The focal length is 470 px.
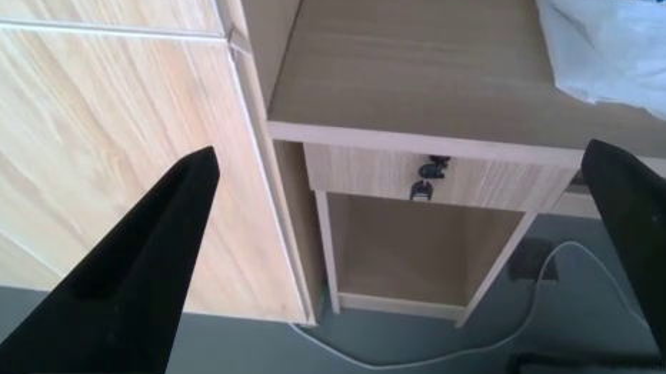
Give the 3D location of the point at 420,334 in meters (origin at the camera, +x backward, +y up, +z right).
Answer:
(-0.998, -0.310, 0.182)

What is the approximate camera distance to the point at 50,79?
412 mm

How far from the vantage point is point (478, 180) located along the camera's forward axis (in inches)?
19.61

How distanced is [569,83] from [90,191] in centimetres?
53.4

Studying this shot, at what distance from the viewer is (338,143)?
0.45m

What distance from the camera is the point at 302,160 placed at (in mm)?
587

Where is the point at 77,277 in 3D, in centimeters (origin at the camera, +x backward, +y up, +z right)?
(-8.6, -1.6, -4.5)

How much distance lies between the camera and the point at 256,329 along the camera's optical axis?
40.15 inches

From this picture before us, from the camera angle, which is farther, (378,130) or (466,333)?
(466,333)

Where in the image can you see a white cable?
(388, 367)

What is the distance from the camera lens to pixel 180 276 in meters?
0.11

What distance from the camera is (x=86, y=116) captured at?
1.477ft

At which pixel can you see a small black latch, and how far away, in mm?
(429, 173), 464 mm

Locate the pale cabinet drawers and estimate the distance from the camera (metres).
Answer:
(40, 86), 0.423 metres

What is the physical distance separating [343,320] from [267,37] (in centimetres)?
73.1

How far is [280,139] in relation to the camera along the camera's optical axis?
46.2 cm

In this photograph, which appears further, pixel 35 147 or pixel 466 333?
pixel 466 333

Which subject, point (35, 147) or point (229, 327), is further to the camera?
point (229, 327)

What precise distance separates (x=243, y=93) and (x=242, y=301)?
54.8 centimetres

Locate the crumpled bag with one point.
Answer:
(640, 49)

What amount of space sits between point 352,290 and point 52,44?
0.69m
